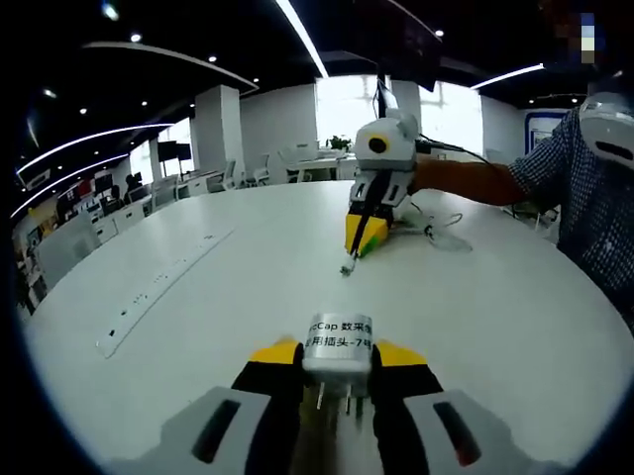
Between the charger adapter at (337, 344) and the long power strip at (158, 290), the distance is 9.7 in.
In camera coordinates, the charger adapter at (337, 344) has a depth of 3.6 in.
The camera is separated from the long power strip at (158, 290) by 7.7 in.
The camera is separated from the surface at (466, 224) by 12.3 in.
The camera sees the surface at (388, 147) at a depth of 9.4 in.
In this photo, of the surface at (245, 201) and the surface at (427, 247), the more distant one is the surface at (245, 201).
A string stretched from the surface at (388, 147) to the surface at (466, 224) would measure 7.9 in.
